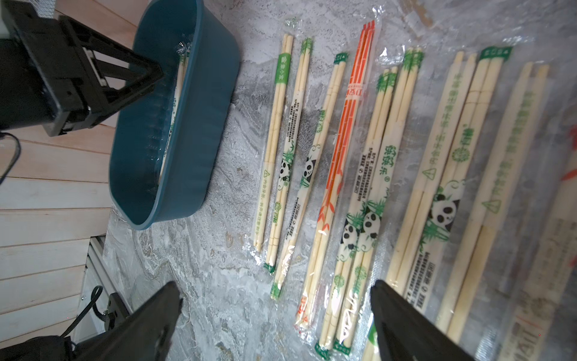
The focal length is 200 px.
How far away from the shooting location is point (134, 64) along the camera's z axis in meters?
0.195

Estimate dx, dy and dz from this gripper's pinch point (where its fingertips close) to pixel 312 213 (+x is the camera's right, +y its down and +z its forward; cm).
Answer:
(2.8, -2.3, 7.9)

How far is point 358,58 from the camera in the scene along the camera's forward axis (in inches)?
6.16

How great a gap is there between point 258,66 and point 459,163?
19.9cm

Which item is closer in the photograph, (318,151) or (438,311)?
(438,311)

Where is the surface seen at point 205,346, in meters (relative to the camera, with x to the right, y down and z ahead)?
(-0.087, 0.186, 0.240)

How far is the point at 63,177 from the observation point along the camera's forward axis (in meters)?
0.457

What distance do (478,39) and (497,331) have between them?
153 millimetres

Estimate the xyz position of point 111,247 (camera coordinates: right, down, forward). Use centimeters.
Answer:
(-36.2, 13.8, 43.6)

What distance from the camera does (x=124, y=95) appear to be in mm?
197

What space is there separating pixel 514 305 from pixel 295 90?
0.192 metres

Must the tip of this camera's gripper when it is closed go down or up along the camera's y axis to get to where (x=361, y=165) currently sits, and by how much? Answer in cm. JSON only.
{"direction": "up", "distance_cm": 6.0}

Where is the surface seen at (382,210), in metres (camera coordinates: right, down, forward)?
(0.071, 0.021, 0.138)

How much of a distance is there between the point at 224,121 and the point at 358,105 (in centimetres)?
15.2

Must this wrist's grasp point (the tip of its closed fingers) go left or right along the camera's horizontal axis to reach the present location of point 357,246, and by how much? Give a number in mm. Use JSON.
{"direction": "right", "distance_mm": 57}

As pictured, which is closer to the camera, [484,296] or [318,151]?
[484,296]

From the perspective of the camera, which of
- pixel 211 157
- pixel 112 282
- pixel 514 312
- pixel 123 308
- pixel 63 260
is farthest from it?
pixel 63 260

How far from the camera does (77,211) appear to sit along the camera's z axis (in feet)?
1.613

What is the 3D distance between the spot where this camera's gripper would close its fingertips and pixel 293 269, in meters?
0.090

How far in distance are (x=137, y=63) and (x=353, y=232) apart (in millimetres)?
241

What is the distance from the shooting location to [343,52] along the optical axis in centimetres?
16.9

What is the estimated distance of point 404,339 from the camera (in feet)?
0.257

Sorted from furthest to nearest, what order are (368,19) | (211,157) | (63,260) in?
(63,260), (211,157), (368,19)

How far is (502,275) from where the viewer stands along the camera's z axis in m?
0.108

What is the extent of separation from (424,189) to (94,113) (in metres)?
0.252

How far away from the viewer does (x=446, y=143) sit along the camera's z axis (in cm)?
12.3

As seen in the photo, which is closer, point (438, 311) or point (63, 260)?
point (438, 311)
